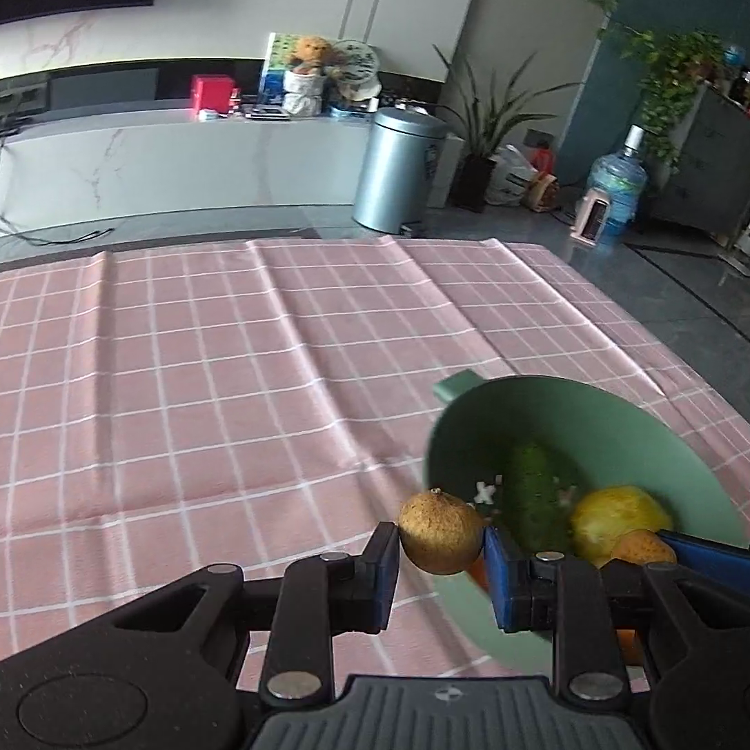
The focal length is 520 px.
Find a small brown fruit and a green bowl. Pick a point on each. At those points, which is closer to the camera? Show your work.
Small brown fruit: at (438, 526), depth ≈ 14.7 cm
Green bowl: at (607, 442), depth ≈ 34.5 cm
Depths: 14.7 < 34.5
Closer: small brown fruit
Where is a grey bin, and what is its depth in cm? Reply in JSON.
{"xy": [403, 143], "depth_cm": 145.6}
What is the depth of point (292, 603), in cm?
8.3
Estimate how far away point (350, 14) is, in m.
1.43
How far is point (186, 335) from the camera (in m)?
0.39
